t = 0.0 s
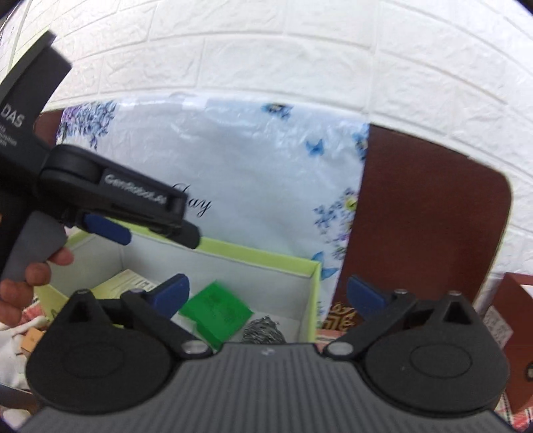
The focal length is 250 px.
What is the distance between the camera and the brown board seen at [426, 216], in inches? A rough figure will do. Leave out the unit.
9
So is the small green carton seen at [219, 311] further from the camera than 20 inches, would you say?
No.
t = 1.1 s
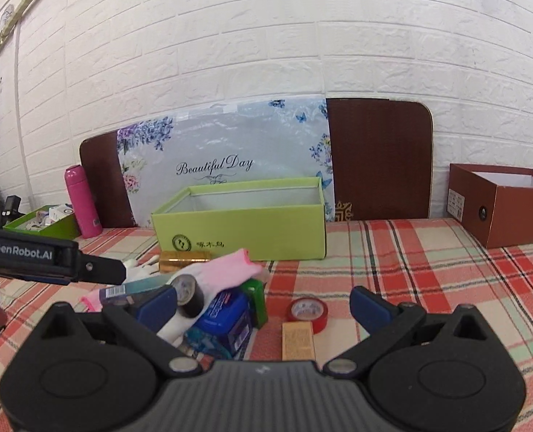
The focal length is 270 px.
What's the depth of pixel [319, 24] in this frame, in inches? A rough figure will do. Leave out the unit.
17
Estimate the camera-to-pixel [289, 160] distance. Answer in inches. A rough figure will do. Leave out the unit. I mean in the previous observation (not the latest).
9
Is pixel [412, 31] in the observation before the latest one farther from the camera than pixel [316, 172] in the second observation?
No.
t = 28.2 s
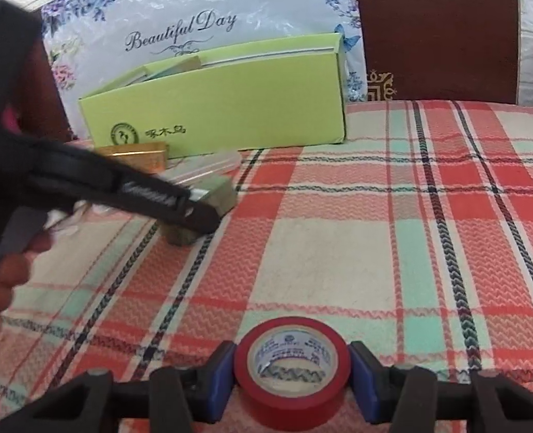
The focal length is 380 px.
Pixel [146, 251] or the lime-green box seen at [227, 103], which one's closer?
pixel [146, 251]
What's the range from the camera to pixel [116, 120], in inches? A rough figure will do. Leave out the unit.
15
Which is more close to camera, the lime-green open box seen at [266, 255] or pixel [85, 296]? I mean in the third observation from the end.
pixel [85, 296]
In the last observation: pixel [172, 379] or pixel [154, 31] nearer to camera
pixel [172, 379]
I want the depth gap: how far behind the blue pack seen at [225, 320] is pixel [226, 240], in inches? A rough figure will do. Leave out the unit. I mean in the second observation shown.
7
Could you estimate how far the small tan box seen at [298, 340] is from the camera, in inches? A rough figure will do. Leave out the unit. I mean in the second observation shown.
9
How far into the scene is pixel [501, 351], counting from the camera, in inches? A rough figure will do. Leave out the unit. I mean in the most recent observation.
6
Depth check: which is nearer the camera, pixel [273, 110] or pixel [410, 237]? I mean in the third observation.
pixel [410, 237]
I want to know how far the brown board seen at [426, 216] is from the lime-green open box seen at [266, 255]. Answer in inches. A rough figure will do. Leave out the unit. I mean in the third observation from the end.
7
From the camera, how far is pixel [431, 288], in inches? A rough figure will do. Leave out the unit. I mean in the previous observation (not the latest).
12
